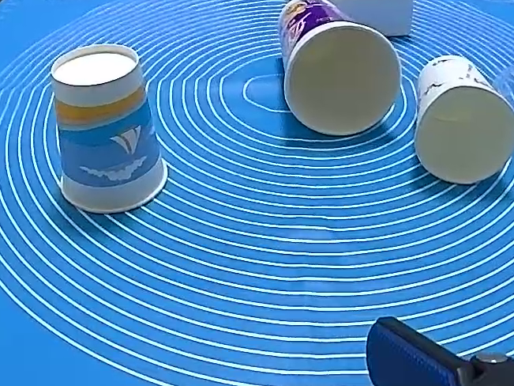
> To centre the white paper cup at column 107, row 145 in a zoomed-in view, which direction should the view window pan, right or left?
Left.
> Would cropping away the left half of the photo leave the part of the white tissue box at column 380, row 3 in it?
Yes.
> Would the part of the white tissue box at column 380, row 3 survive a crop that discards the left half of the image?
Yes.
